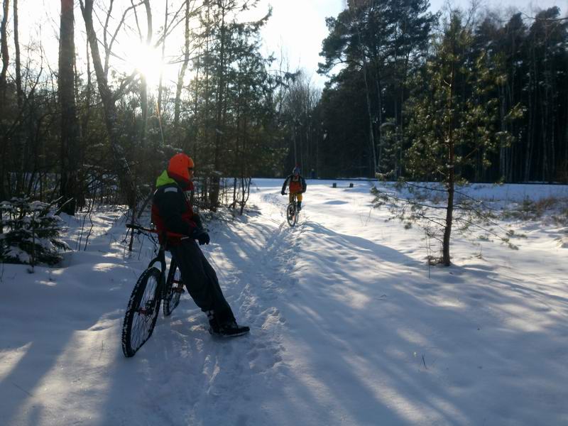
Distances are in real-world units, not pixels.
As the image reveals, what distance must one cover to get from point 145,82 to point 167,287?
27.1 feet

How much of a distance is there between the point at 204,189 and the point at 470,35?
8132 mm

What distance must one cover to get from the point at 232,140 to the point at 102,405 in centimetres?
1375

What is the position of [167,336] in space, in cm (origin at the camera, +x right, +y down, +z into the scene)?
(-127, 135, 423)

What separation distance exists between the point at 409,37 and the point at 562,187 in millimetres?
20858

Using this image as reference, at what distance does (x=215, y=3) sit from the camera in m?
12.2

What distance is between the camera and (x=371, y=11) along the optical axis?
110 feet

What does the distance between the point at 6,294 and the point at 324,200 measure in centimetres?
1882

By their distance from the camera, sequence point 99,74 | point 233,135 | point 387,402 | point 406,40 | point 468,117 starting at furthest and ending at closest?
1. point 406,40
2. point 233,135
3. point 99,74
4. point 468,117
5. point 387,402

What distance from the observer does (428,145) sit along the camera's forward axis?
21.5ft

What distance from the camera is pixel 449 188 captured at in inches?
258

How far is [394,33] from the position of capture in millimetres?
34250

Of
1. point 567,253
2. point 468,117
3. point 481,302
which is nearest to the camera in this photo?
point 481,302

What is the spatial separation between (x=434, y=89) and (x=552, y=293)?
11.9 ft

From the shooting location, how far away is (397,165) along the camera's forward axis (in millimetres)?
6641

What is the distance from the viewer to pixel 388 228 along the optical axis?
1175 cm

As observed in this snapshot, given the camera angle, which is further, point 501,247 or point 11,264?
point 501,247

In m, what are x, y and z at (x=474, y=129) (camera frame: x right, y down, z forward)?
(3.12, -1.36, 6.34)

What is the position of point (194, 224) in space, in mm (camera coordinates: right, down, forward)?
(-937, 123, 4082)

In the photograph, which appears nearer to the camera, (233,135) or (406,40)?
(233,135)

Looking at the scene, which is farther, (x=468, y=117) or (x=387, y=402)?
(x=468, y=117)

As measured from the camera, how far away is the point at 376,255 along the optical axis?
8.09 meters

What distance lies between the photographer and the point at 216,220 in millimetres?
13039
